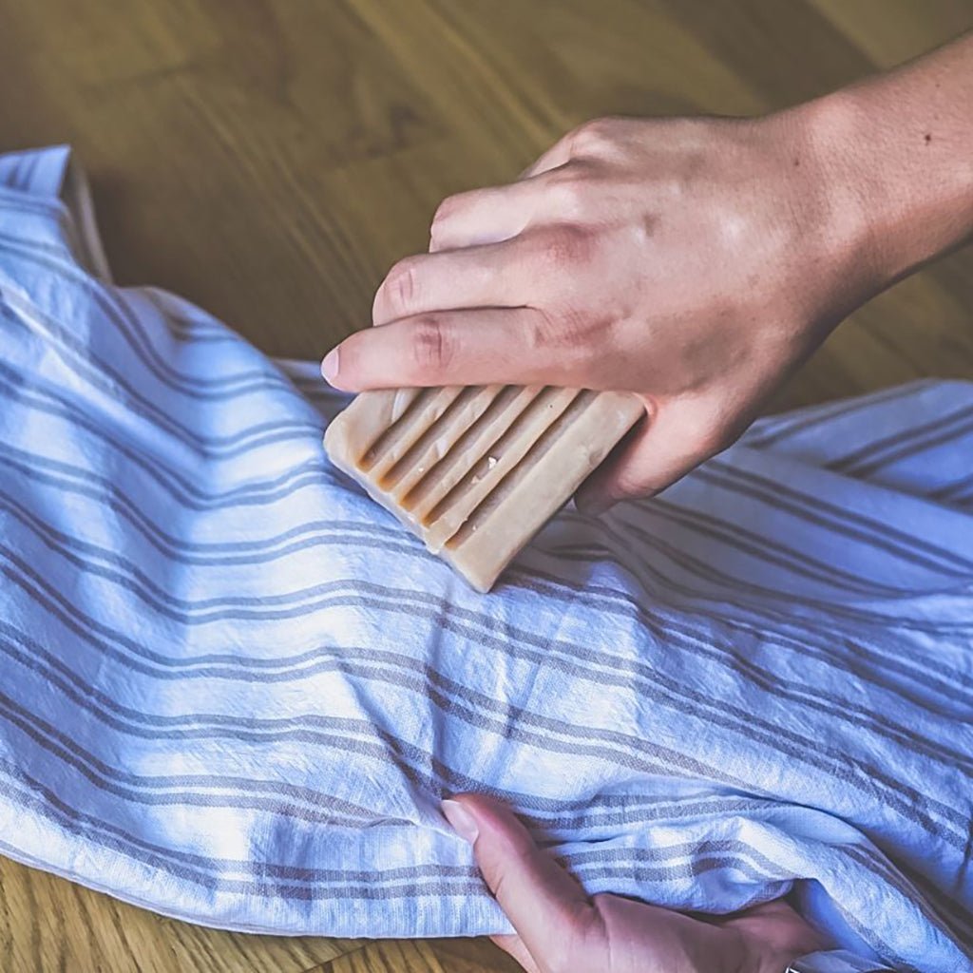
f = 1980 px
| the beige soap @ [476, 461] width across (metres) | 0.05 |
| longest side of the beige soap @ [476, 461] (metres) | 0.08 |
